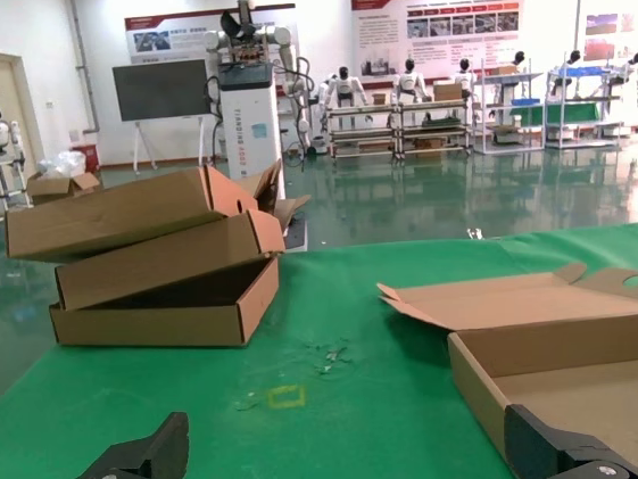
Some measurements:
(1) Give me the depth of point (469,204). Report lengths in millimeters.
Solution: About 3812 millimeters from the camera.
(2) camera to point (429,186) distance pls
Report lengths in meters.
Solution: 4.456 meters or so.
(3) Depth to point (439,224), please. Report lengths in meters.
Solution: Maybe 3.403 meters.
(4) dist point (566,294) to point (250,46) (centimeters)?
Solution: I get 253.1 centimeters.
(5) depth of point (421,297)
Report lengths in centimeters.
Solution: 61.4 centimeters or so.
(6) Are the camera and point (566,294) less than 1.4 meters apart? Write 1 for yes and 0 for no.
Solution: 1
